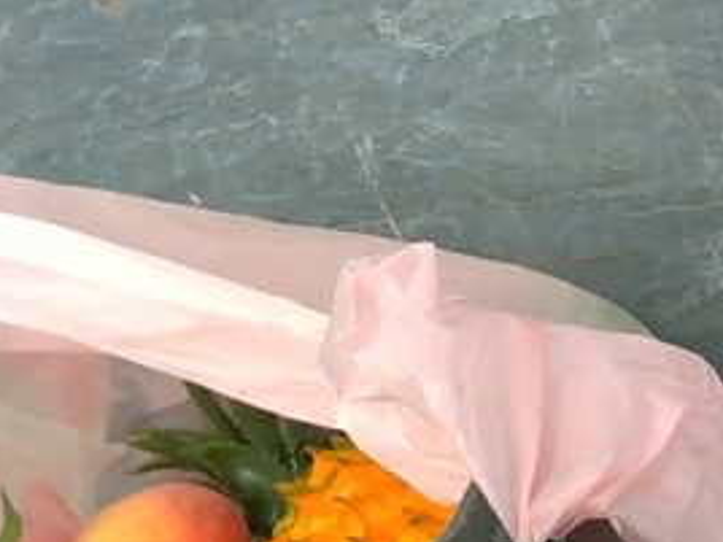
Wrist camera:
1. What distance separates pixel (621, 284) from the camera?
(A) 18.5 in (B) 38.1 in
A
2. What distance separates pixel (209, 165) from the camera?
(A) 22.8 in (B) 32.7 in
A
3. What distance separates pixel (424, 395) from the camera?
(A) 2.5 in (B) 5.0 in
B
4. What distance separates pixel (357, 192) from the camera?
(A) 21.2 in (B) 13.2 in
A
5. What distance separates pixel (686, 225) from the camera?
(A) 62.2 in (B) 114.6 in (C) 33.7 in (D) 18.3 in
D
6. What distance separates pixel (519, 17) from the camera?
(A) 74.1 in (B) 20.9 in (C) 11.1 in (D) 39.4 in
B
